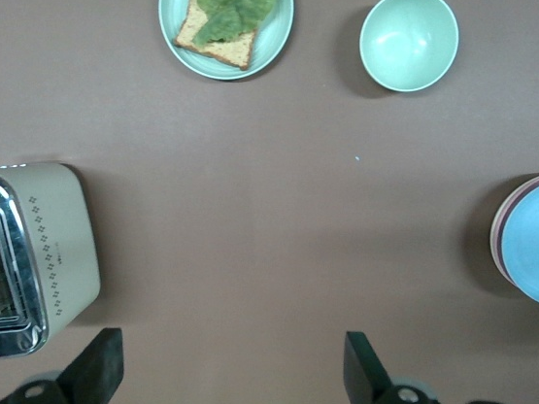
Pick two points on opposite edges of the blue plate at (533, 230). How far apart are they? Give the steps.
Physical size ≈ 17.0 cm
Edge pixels: (532, 189), (532, 297)
Size in pixels = 297 - 189 = 108 px
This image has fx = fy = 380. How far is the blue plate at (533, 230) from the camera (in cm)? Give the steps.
Depth = focal length · physical size / size in pixels = 380 · 17.0 / 108 = 59.8 cm
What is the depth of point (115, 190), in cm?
63.0
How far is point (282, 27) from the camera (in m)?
0.561
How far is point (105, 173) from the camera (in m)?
0.626
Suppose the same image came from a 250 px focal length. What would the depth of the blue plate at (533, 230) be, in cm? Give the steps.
Depth = focal length · physical size / size in pixels = 250 · 17.0 / 108 = 39.4 cm
